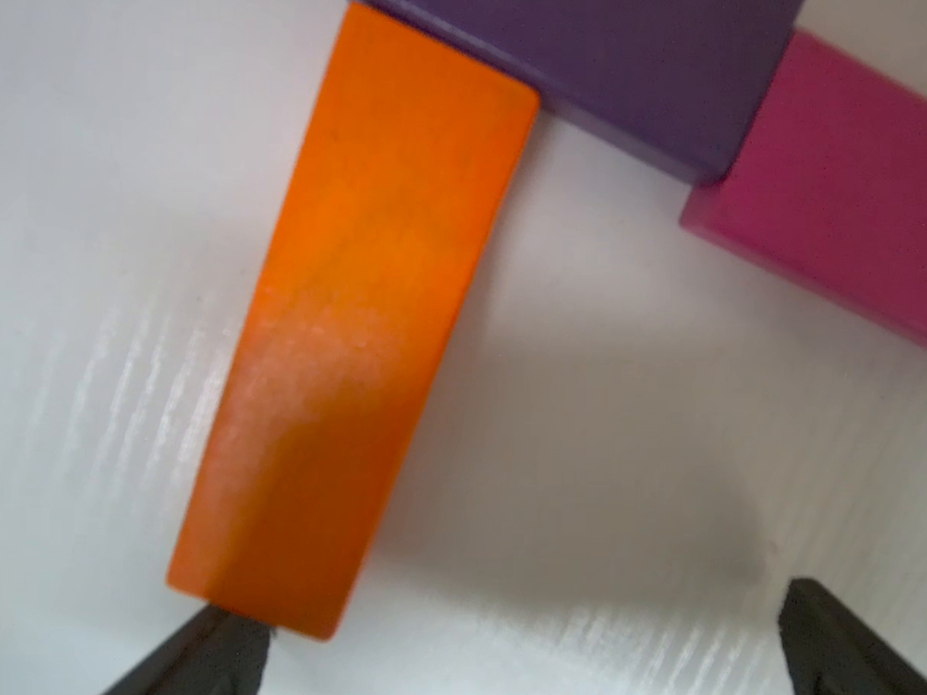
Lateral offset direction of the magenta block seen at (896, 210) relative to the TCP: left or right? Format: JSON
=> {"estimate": "right"}
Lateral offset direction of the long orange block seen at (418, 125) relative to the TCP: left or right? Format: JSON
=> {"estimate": "left"}
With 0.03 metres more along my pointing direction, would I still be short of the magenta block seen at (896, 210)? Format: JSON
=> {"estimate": false}
